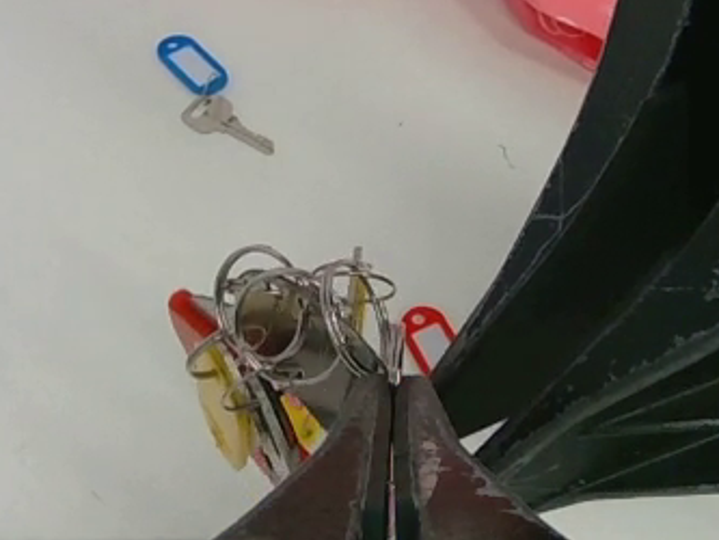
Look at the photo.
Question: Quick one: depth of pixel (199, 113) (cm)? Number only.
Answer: 45

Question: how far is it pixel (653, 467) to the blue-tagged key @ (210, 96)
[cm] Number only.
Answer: 35

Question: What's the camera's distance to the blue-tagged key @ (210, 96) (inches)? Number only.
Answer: 18

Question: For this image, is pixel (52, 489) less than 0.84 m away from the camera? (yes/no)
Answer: yes

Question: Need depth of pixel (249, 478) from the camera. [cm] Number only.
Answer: 35

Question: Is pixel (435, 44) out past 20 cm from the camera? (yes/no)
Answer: yes

